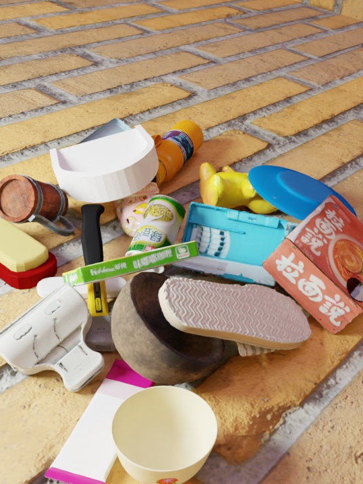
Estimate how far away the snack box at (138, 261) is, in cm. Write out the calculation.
Opposite edges: (64, 280), (197, 248)
Physical size ≈ 19.8 cm
Apparent size = sqrt((197 - 64)^2 + (280 - 248)^2) = 137 px
Focal length ≈ 620 px
Depth = focal length * physical size / apparent size = 620 * 19.8 / 137 = 89.6 cm
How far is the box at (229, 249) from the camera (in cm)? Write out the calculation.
Opposite edges: (189, 205), (294, 227)
Physical size ≈ 18.4 cm
Apparent size = sqrt((294 - 189)^2 + (227 - 205)^2) = 107 px
Depth = focal length * physical size / apparent size = 620 * 18.4 / 107 = 106.6 cm
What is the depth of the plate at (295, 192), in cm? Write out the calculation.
Opposite edges: (257, 166), (355, 215)
Physical size ≈ 20.6 cm
Apparent size = sqrt((355 - 257)^2 + (215 - 166)^2) = 110 px
Depth = focal length * physical size / apparent size = 620 * 20.6 / 110 = 116.1 cm
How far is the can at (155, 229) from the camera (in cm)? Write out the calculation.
Opposite edges: (159, 194), (133, 255)
Physical size ≈ 11.0 cm
Apparent size = sqrt((159 - 133)^2 + (255 - 194)^2) = 66 px
Depth = focal length * physical size / apparent size = 620 * 11.0 / 66 = 103.3 cm
